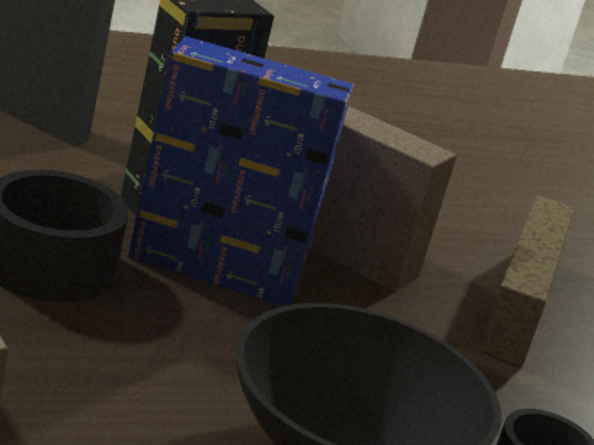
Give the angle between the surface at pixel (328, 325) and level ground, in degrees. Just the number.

65

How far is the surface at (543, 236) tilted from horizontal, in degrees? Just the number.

0

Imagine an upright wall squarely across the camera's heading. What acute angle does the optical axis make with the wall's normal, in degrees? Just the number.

26

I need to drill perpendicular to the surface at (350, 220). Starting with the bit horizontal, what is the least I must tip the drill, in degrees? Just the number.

0

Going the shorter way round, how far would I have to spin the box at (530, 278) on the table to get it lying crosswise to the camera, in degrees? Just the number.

72

